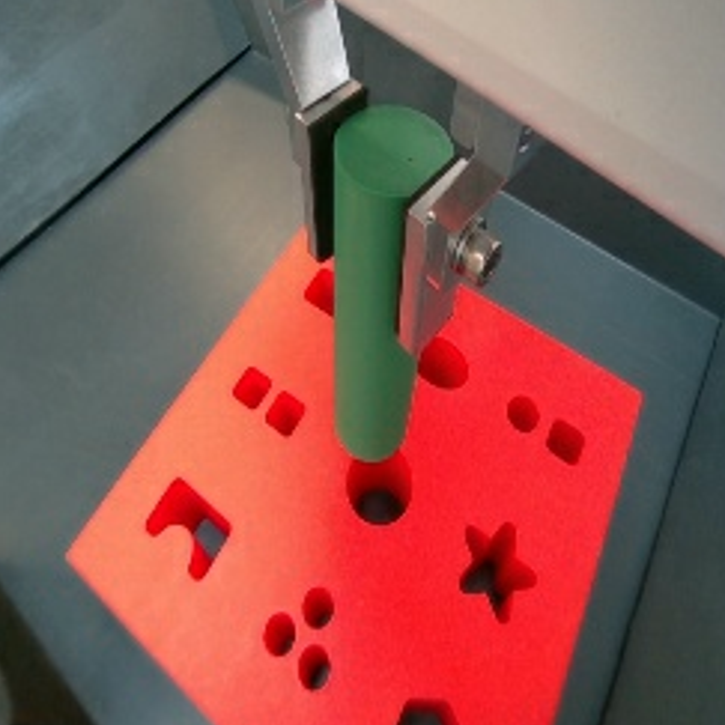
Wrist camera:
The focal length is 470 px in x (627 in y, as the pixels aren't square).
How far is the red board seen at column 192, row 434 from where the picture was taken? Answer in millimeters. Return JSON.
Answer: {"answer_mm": 262}
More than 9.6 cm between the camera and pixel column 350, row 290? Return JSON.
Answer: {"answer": true}
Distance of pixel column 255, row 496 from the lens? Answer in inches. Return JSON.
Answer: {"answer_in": 9.7}
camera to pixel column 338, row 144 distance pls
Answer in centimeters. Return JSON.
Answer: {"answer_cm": 13.1}
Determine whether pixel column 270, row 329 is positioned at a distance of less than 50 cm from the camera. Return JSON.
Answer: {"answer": true}
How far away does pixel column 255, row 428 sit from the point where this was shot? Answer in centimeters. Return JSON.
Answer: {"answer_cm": 26.4}
